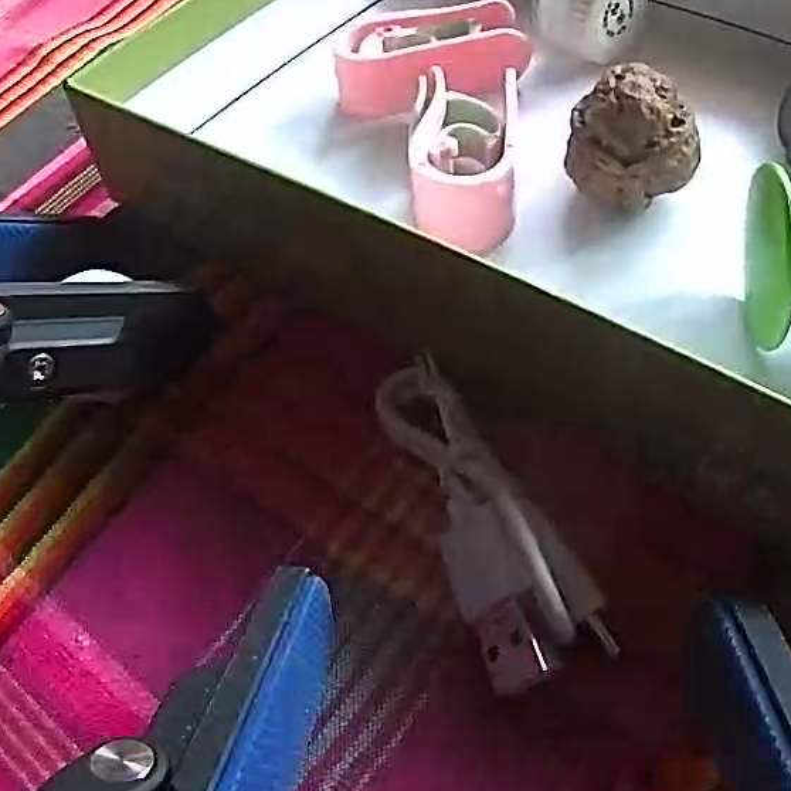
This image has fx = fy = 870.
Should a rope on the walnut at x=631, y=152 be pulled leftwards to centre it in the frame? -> yes
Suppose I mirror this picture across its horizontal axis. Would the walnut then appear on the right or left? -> right
